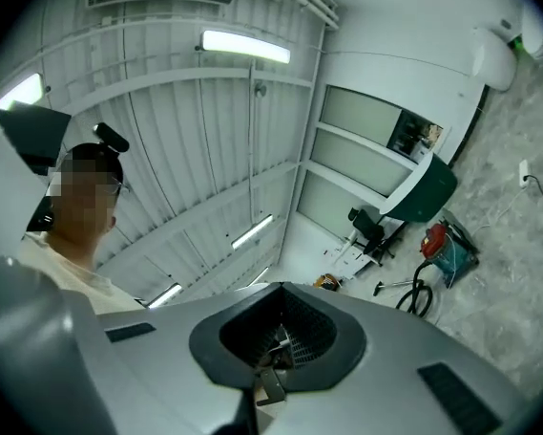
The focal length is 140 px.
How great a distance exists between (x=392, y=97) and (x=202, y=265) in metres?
4.68

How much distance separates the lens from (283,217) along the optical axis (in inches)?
181.21

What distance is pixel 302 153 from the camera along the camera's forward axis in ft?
10.42

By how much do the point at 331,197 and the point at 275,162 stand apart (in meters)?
1.66

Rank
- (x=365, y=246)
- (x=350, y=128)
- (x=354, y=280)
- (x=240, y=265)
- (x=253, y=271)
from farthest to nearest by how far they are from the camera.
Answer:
(x=253, y=271), (x=240, y=265), (x=354, y=280), (x=365, y=246), (x=350, y=128)

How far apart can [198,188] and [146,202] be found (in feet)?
2.33

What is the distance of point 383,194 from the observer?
8.115ft

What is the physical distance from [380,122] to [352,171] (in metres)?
1.11

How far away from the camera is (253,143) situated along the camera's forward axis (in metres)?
2.21

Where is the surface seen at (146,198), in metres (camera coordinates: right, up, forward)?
(-1.497, 0.215, 1.427)

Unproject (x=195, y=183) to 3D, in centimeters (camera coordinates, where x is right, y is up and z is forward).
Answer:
(-106.1, 46.9, 185.4)

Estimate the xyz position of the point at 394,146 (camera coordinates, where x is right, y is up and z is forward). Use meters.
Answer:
(2.167, 1.245, 1.890)

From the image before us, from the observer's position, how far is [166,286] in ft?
7.82

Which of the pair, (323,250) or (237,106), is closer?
(237,106)

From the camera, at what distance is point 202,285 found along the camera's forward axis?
3.07 metres

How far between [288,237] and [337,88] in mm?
4700

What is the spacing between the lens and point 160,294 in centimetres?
200.3

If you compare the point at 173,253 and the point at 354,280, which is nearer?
the point at 173,253

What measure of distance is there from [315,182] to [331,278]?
3.34 meters

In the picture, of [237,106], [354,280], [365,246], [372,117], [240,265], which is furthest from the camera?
[240,265]

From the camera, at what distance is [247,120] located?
6.055ft

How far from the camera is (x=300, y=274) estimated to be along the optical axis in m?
6.29
